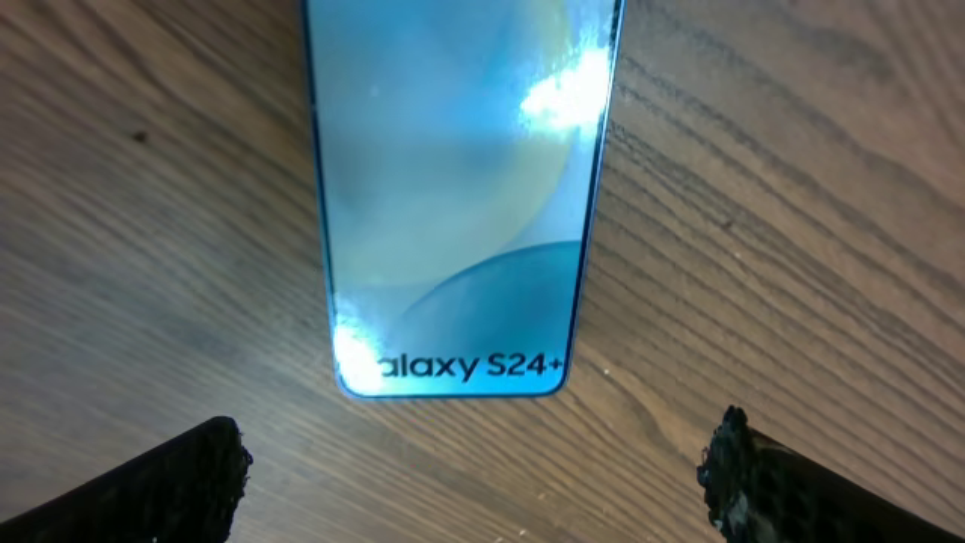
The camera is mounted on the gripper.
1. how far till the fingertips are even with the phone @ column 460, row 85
Roughly 5.7 cm
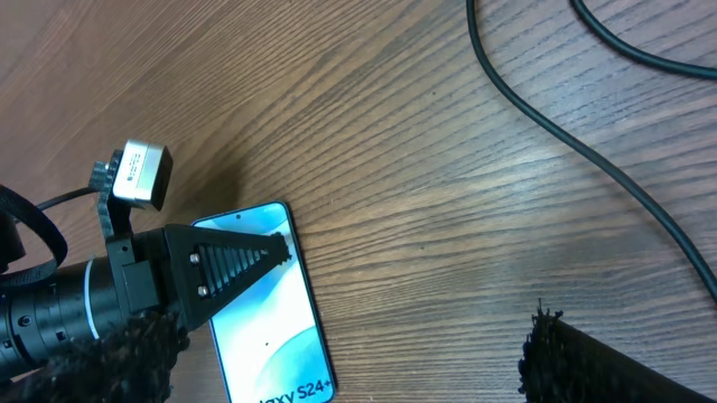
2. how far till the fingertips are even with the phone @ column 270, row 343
Roughly 14.3 cm
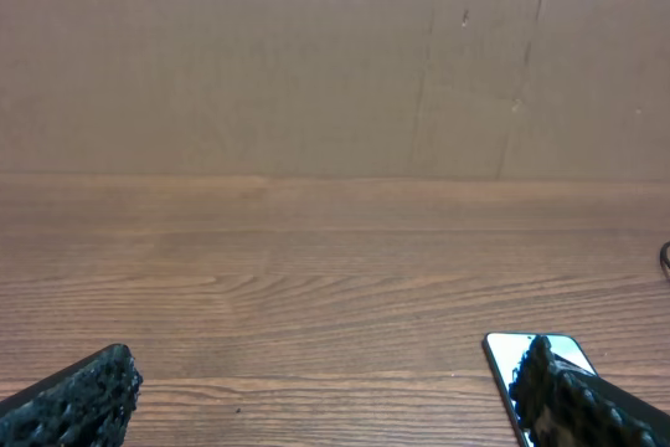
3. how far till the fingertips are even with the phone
Roughly 17.7 cm
